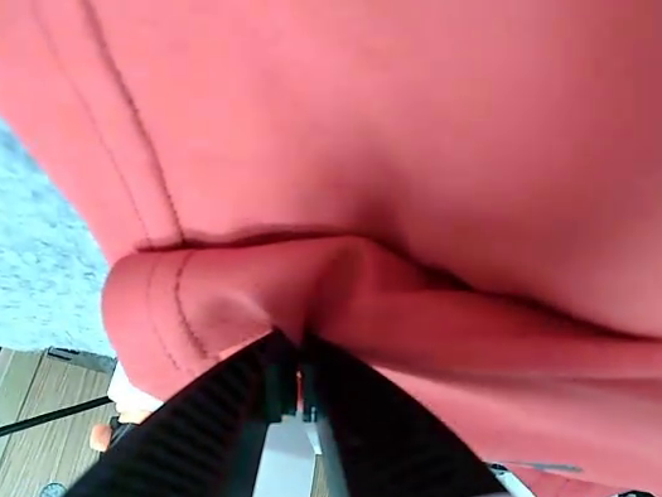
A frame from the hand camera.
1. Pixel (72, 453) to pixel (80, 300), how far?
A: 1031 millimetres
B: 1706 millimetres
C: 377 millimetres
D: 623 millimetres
B: 1706 millimetres
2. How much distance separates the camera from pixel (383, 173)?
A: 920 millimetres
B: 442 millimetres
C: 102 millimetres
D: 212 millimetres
C: 102 millimetres
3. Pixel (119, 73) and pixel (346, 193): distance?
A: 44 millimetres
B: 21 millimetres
A: 44 millimetres
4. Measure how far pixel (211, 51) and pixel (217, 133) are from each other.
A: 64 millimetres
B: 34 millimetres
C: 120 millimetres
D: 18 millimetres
D: 18 millimetres
